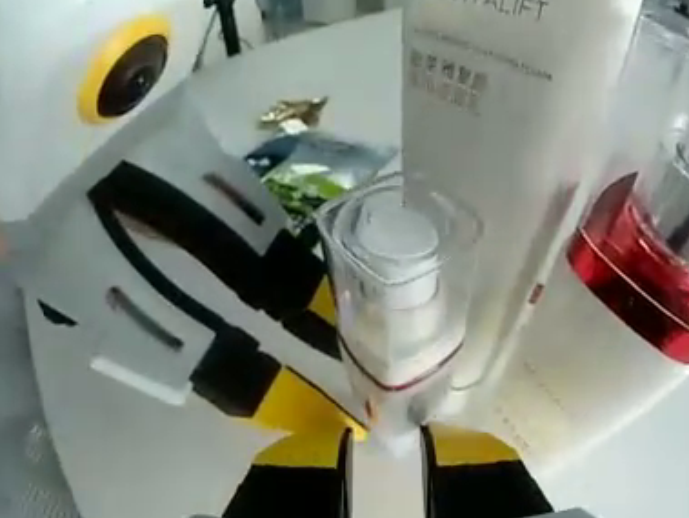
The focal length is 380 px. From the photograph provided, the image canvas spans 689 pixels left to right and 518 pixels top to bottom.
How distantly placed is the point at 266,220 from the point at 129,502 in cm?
15.6

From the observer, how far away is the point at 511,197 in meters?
0.071

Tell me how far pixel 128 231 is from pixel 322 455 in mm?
91

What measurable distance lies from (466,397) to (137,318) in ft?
0.398

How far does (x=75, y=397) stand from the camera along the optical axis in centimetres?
18.2

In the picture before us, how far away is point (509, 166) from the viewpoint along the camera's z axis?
6.8 centimetres

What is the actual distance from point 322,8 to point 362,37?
3.283 metres

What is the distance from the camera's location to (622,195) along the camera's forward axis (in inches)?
2.20

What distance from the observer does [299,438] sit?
0.101 meters

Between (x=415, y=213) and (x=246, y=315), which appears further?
(x=246, y=315)

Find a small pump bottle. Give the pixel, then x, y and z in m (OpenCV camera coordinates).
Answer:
(397, 298), at (0.010, 0.008, 0.073)

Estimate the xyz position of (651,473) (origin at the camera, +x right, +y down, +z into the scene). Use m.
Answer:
(0.143, 0.104, 0.118)

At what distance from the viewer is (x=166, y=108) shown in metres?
0.112

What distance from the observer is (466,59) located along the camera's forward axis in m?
0.065

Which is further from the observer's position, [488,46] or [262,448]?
[262,448]

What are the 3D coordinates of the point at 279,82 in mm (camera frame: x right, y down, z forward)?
(-88, -225, 454)

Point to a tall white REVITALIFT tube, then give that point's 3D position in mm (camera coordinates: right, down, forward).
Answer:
(511, 95), at (29, -30, 60)

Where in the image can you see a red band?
(644,288)

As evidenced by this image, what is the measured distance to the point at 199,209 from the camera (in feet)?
0.395

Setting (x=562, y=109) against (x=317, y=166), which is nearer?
(x=562, y=109)
